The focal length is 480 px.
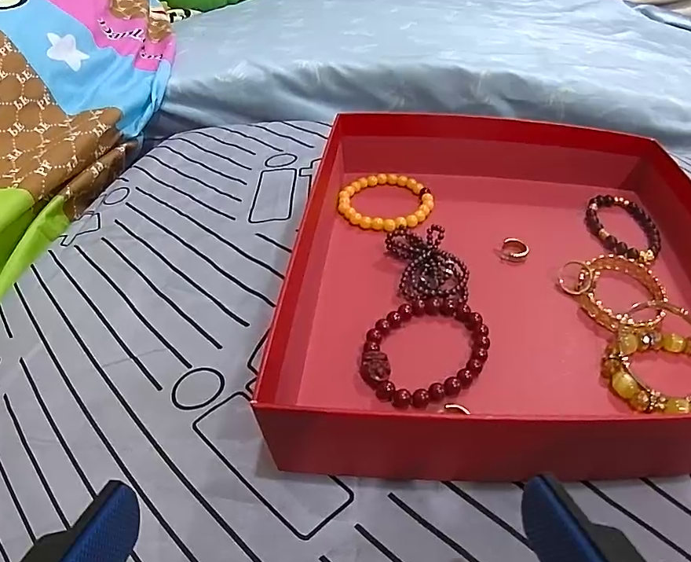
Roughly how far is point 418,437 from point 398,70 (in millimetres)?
423

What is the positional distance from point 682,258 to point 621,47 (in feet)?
1.778

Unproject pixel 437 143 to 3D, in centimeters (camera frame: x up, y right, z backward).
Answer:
(9.9, 6.5, -33.0)

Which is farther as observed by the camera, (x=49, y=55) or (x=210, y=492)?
(x=49, y=55)

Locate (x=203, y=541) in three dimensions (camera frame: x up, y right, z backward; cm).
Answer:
(-10.0, -5.5, -16.1)

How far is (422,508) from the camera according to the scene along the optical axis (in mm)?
169

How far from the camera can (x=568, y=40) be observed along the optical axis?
60.1 centimetres

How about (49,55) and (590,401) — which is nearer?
(590,401)

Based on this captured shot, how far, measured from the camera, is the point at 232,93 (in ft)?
1.632

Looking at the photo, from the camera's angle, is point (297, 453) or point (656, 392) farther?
point (656, 392)

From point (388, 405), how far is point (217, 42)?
605 millimetres

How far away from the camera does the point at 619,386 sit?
7.60 inches

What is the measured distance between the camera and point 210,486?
179 mm

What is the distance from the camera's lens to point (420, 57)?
48.7 cm

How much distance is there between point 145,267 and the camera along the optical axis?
29.3cm

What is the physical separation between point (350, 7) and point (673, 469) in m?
0.834

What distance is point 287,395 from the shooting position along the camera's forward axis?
191 millimetres

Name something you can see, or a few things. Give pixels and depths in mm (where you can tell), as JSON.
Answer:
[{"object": "shallow red tray", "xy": [531, 450], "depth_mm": 151}, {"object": "small ring", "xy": [516, 250]}, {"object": "orange bead bracelet", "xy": [384, 204]}, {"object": "dark red bead bracelet", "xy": [425, 356]}, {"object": "chunky yellow bead bracelet", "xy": [673, 372]}]
